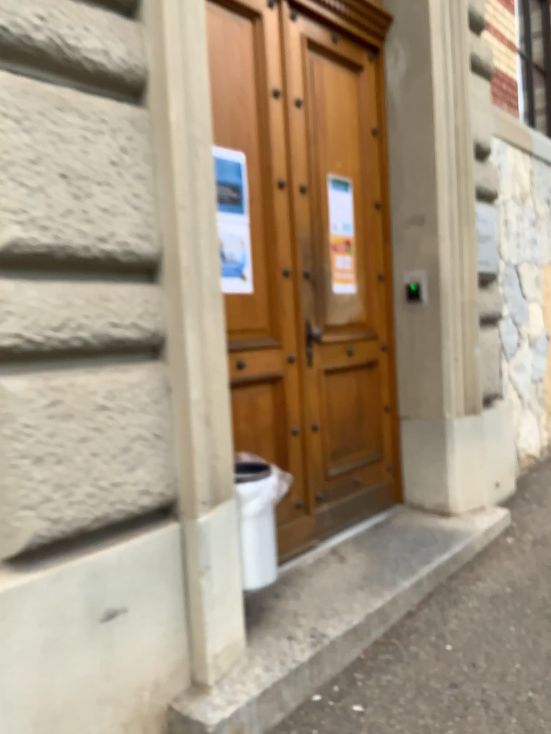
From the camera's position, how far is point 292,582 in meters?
2.66

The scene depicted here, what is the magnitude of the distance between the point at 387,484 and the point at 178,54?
2.54 metres

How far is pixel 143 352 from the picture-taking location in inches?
75.9

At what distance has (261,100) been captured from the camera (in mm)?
2818

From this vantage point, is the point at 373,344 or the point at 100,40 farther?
the point at 373,344

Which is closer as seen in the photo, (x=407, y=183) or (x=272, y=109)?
(x=272, y=109)

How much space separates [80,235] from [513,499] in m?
3.29

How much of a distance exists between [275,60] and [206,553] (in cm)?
222

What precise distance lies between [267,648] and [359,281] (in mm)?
2007

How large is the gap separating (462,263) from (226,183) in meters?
1.51

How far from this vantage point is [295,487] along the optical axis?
3.02 metres

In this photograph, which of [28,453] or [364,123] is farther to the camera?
[364,123]

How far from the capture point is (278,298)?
9.50 feet

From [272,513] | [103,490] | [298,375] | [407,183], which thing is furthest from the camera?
[407,183]

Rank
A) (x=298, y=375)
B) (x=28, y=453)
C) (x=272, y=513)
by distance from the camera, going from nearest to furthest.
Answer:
(x=28, y=453)
(x=272, y=513)
(x=298, y=375)

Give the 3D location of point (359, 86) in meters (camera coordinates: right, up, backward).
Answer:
(0.47, 1.53, -3.49)

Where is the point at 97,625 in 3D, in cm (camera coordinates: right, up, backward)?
(-49, -74, -173)

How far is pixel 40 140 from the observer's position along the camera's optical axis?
1.61m

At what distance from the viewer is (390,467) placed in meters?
3.60

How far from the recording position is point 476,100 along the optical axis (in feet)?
12.7

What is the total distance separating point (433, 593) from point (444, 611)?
0.15 metres

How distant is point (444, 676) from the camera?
2.21 metres

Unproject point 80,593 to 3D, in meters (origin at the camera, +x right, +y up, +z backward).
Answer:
(-0.53, -0.64, -1.68)
